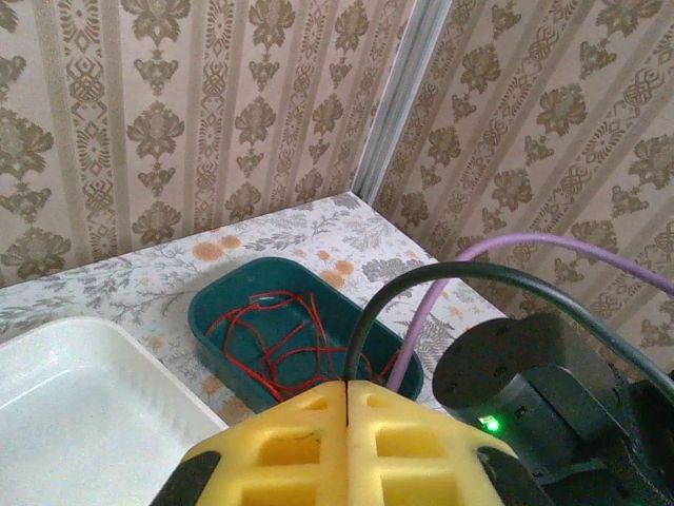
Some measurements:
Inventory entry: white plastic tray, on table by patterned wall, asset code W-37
Input: Check which of the spot at (404, 219) and the spot at (656, 225) is farther from the camera.
Output: The spot at (404, 219)
Input: Compute the depth of the teal bin at (222, 290) in camera coordinates. Report lengths in inches. Roughly is fine.
Output: About 18 in
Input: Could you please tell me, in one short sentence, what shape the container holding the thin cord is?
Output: It is a rectangle with rounded corners.
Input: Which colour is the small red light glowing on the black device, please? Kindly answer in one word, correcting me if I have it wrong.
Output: Green
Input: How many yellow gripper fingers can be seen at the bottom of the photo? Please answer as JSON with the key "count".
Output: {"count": 2}
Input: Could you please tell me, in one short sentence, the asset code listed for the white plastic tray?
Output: The asset code listed for the tray is W-37.
Input: Depth-wise, which is further back, the spot at (460, 272) or the spot at (608, 119)?
Output: The spot at (608, 119)
